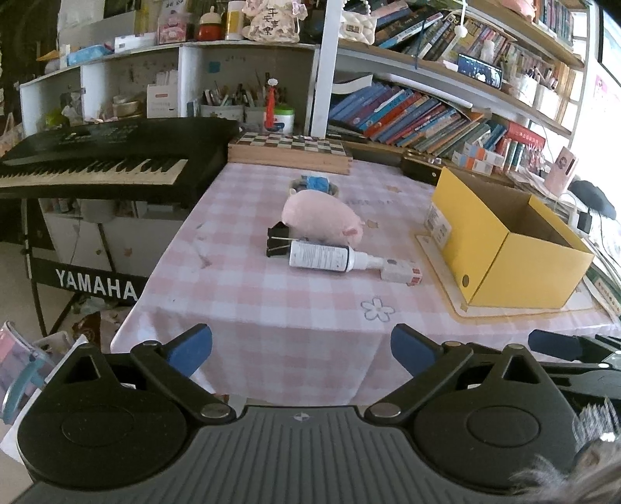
Give a pixel on the white spray bottle, and its distance along the optical axis in cm.
=> (322,256), 34.3 centimeters
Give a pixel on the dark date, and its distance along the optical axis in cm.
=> Not in frame.
Estimate depth: the small white box at pixel (402,272). I need it in cm. Number only.
=> 35.5
